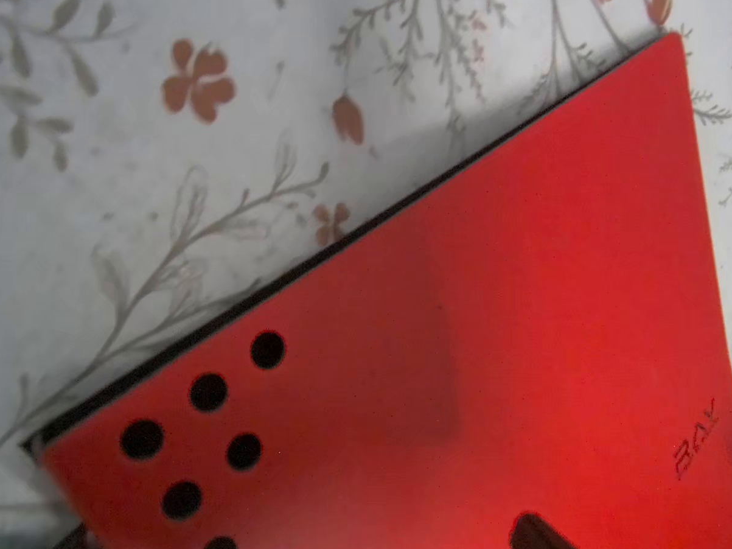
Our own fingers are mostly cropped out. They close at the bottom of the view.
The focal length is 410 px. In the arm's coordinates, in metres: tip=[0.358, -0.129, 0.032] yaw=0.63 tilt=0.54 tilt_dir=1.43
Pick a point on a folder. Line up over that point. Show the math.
Folder: at (482, 318)
Spot straight below the gripper: (295, 525)
Offset right in the picture ≈ 0.060 m
Offset up in the picture ≈ 0.044 m
Picture right, in the arm's axes = (cos(yaw), sin(yaw)) = (cos(0.63), sin(0.63)) = (0.808, 0.589)
Picture up, in the arm's axes = (-sin(yaw), cos(yaw)) = (-0.589, 0.808)
Move = offset right × picture right + offset up × picture up = 0.060 × (0.808, 0.589) + 0.044 × (-0.589, 0.808) = (0.023, 0.071) m
Goal = tip + move = (0.358, -0.129) + (0.023, 0.071) = (0.381, -0.058) m
Length of the move = √(0.023² + 0.071²) = 0.075 m
Lined up before the move (within 0.02 m)? 0.075 ≥ 0.02, so no
